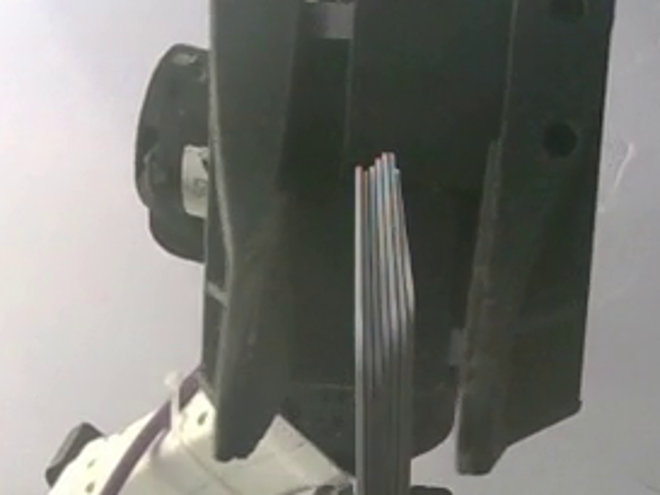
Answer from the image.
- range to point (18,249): 91.0 centimeters
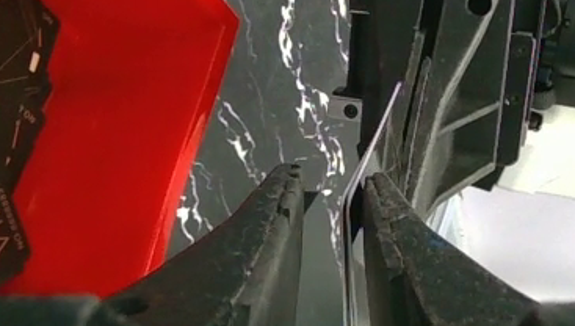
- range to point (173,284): 8.5 centimeters
